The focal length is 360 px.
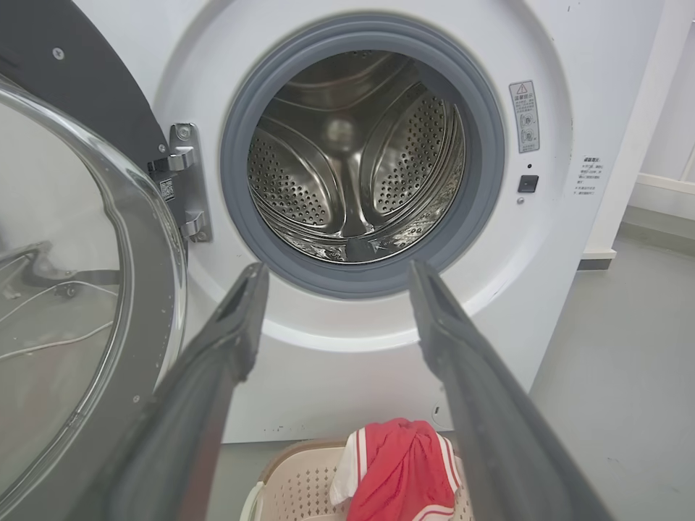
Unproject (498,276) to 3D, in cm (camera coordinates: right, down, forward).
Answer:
(21.0, 2.1, 49.8)

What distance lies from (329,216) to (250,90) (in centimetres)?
47.3

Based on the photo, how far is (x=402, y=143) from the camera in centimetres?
79.2

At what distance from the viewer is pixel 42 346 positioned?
0.251m

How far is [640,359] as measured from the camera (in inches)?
33.34

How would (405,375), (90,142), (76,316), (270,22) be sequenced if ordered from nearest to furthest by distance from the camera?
(90,142) → (76,316) → (270,22) → (405,375)

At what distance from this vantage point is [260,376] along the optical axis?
1.742 ft

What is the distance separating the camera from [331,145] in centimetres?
76.7

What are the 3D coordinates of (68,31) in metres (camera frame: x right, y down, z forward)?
(-0.194, -0.159, 0.231)

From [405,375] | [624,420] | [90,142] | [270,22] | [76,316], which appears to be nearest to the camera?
[90,142]

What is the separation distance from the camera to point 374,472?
1.493 ft

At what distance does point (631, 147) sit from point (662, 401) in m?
0.719

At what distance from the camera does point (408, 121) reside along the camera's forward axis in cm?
76.9

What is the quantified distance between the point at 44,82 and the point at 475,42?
14.78 inches

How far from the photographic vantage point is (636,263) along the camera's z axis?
126.4cm

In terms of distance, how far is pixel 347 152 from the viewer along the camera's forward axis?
0.781m

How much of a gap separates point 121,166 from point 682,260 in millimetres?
1743

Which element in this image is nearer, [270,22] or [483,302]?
[270,22]

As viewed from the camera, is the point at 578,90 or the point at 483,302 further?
the point at 483,302

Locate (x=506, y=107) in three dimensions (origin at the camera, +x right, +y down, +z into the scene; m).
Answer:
(0.179, -0.173, 0.394)

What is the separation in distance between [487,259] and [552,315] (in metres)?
0.142

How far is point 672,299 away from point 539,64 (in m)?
1.108

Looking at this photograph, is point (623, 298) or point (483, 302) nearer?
point (483, 302)
